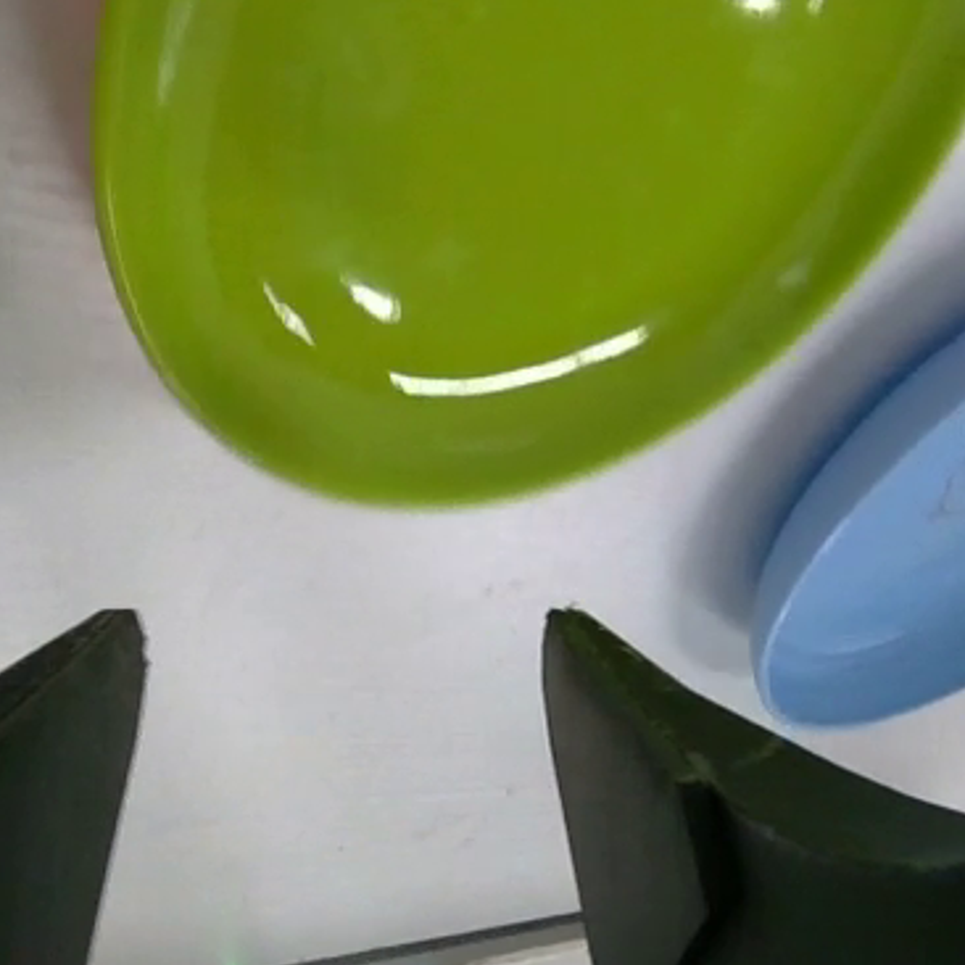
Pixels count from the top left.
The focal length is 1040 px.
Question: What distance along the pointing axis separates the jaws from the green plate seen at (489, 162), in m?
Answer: Approx. 0.069 meters.

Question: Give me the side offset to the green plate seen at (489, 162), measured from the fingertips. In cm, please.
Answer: Just about 2.4 centimeters right.

